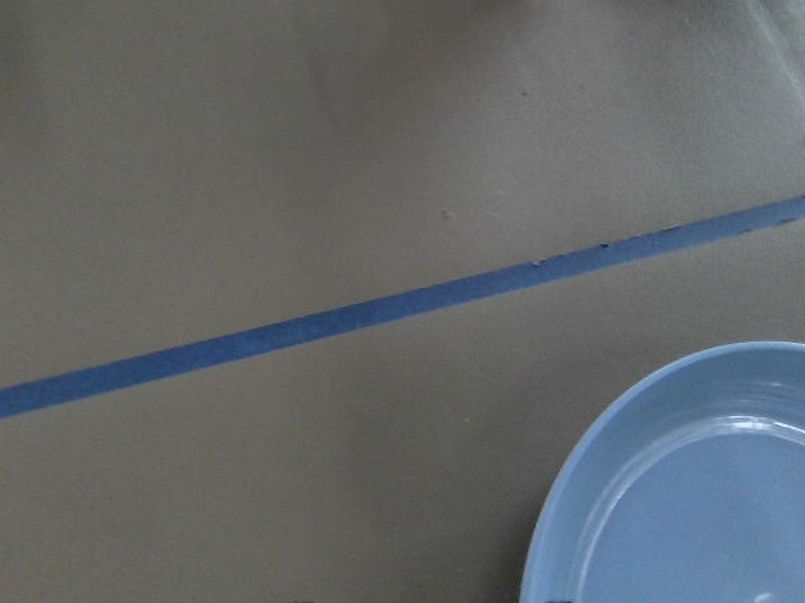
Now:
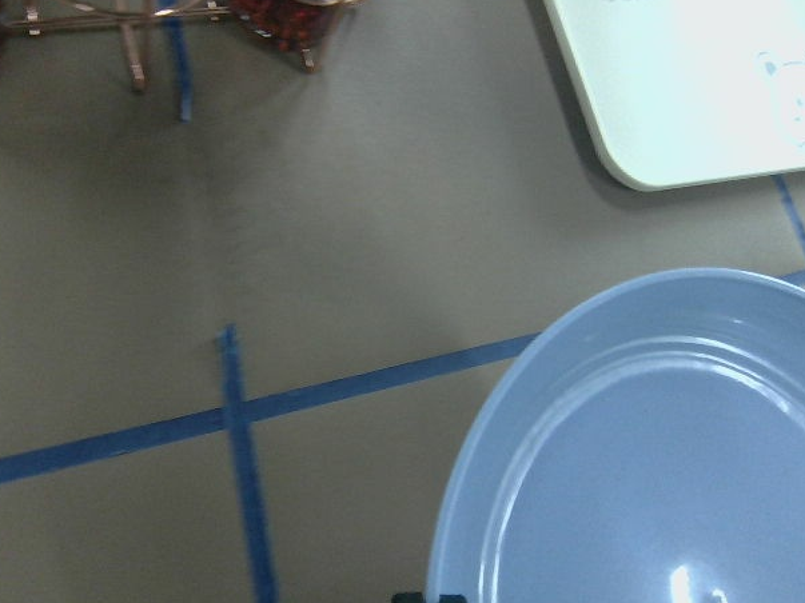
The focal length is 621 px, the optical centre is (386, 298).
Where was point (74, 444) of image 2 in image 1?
[739, 216]
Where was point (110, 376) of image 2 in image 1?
[746, 160]
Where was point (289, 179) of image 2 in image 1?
out of view
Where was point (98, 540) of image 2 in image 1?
[786, 299]
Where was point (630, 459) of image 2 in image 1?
out of view
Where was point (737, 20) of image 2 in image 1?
out of view
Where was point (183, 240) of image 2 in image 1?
[762, 45]
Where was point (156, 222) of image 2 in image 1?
[736, 30]
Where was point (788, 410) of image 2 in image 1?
out of view
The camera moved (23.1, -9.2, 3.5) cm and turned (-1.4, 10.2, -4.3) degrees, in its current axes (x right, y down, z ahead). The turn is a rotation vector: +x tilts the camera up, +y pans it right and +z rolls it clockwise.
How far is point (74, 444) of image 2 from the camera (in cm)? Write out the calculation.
In image 1: (739, 216)
Lens distortion: small
With the camera's turn undone = (739, 216) rotated by (1.4, -10.2, 4.3) degrees = (611, 228)
Shift in x = 611 - 74 = 537 px
Pixels from centre = 611 - 386 = 225 px
Depth = (focal length * move right - pixels from centre * move ahead) / shift = (621 * 23.1 - 225 * 3.5) / 537 = (14345.1 - 787.5) / 537 = 13557.6 / 537 = 25.2 cm
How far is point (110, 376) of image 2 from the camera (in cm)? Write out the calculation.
In image 1: (746, 160)
Lens distortion: small
With the camera's turn undone = (746, 160) rotated by (1.4, -10.2, 4.3) degrees = (621, 177)
Shift in x = 621 - 110 = 511 px
Pixels from centre = 621 - 386 = 235 px
Depth = (focal length * move right - pixels from centre * move ahead) / shift = (621 * 23.1 - 235 * 3.5) / 511 = (14345.1 - 822.5) / 511 = 13522.6 / 511 = 26.5 cm
